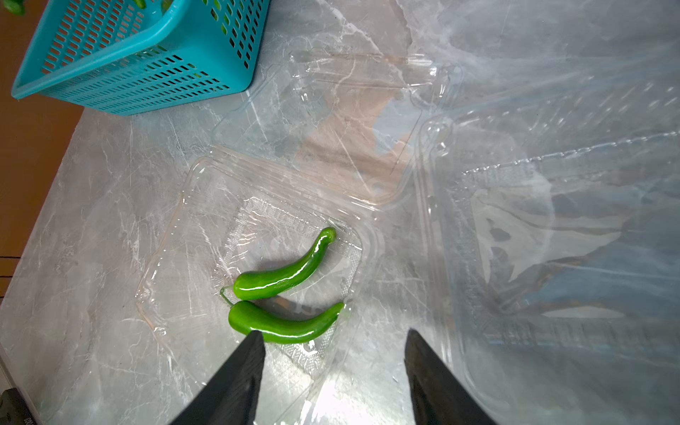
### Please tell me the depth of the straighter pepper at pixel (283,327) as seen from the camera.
Roughly 18.6 centimetres.

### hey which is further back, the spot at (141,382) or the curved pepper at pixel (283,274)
My answer is the spot at (141,382).

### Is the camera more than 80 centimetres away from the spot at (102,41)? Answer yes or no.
no

